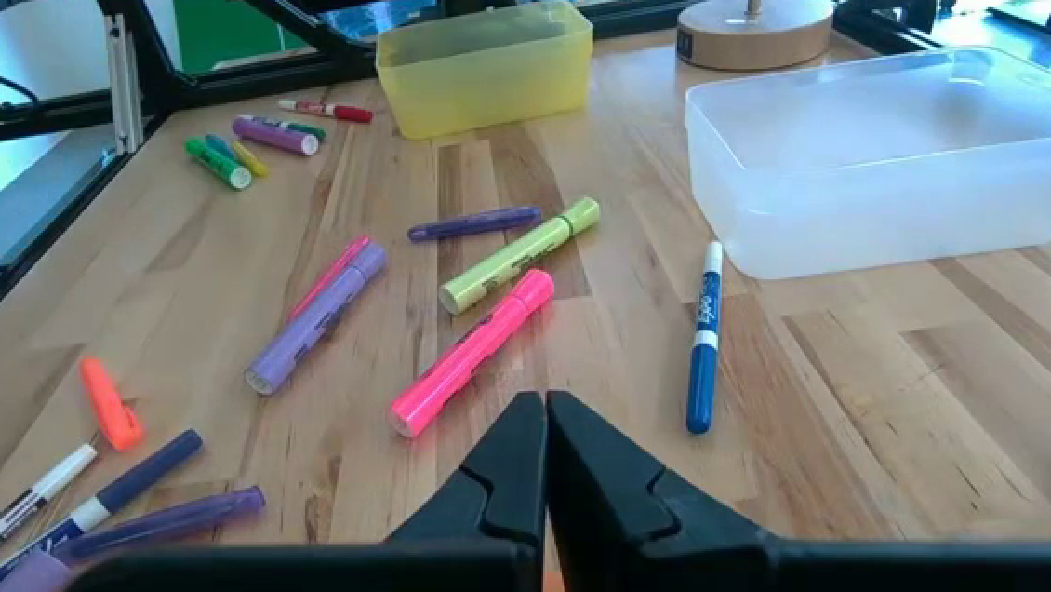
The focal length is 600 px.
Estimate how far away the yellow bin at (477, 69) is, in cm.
51.4
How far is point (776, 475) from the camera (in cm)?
23.5
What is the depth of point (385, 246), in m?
0.407
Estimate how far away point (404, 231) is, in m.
0.418
